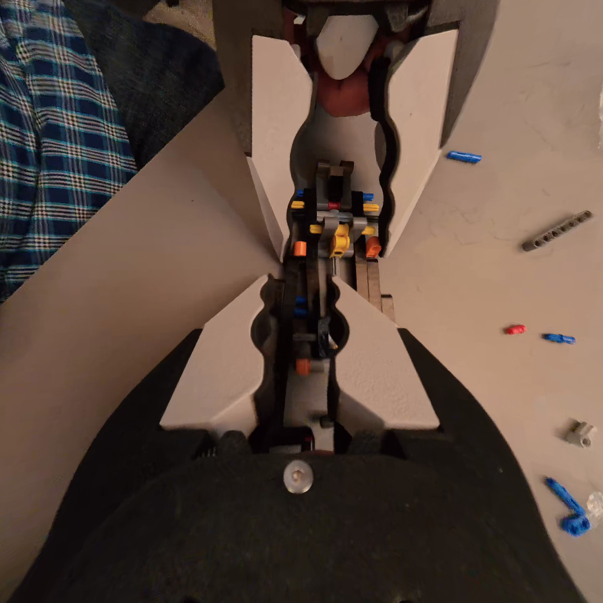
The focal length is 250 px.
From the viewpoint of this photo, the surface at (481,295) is 17.7cm away.
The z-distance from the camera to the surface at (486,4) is 9.2cm.
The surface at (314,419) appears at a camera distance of 15.5cm.
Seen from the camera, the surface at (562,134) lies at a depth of 20.5cm.
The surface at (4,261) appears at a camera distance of 15.2cm.
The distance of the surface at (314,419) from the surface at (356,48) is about 19.2cm.
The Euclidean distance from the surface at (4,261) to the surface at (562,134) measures 40.9cm.
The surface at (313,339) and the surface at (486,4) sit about 15.3cm from each other.
